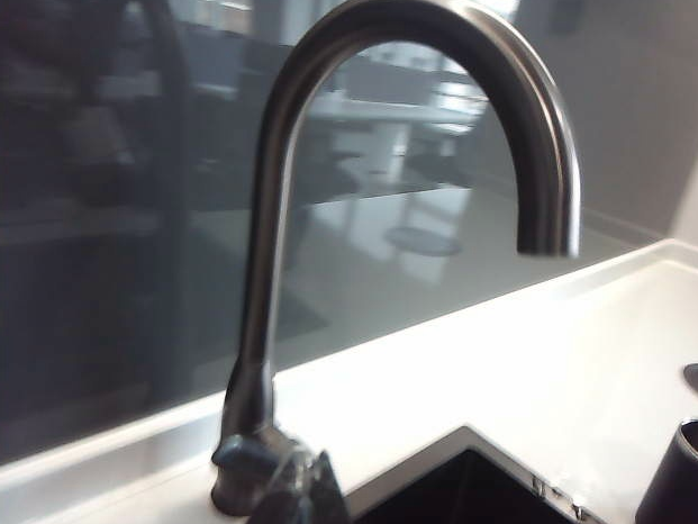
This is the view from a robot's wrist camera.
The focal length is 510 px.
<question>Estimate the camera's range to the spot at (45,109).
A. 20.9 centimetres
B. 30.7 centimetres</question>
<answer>B</answer>
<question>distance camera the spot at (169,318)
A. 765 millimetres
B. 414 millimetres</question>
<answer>B</answer>
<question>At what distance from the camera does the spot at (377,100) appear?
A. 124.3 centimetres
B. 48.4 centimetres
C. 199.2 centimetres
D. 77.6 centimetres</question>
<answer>B</answer>
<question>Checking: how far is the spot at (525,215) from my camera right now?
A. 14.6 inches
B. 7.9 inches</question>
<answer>B</answer>
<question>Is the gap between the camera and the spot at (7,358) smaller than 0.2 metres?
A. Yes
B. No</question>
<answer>B</answer>
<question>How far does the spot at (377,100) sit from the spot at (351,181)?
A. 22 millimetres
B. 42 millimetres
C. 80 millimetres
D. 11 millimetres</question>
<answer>C</answer>
